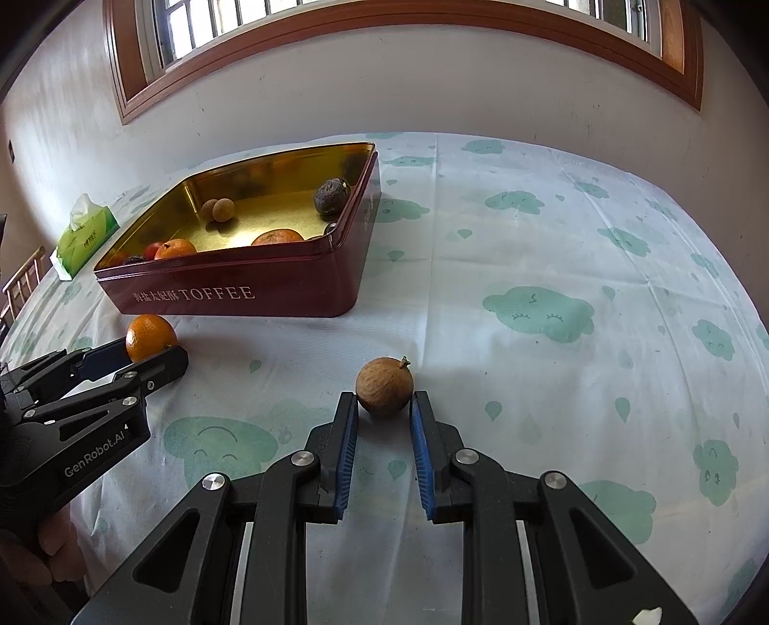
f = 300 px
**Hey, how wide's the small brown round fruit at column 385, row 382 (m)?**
0.024 m

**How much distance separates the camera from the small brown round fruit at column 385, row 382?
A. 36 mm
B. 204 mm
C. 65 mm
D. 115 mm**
D.

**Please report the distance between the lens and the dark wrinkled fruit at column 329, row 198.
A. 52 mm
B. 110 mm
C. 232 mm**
C.

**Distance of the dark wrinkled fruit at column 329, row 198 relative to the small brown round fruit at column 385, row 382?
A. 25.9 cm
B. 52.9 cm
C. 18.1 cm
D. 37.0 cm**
C.

